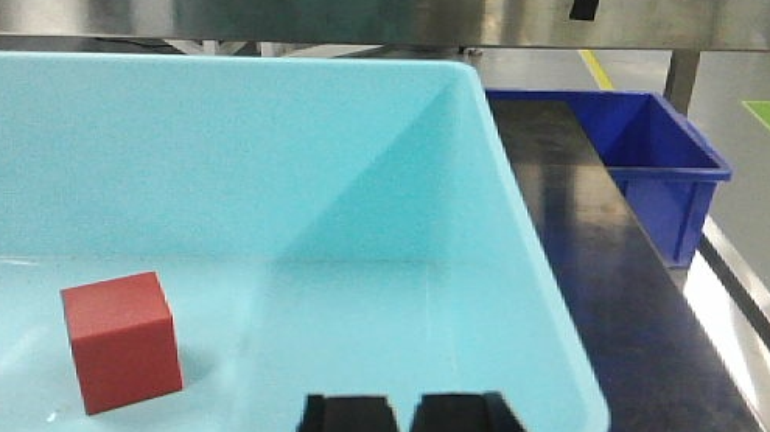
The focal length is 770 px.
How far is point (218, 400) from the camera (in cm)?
29.3
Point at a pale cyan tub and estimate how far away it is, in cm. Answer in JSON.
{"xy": [535, 278], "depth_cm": 19.2}
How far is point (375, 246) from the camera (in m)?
0.378
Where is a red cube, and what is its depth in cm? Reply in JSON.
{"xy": [125, 342], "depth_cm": 27.4}
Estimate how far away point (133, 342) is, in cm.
27.5
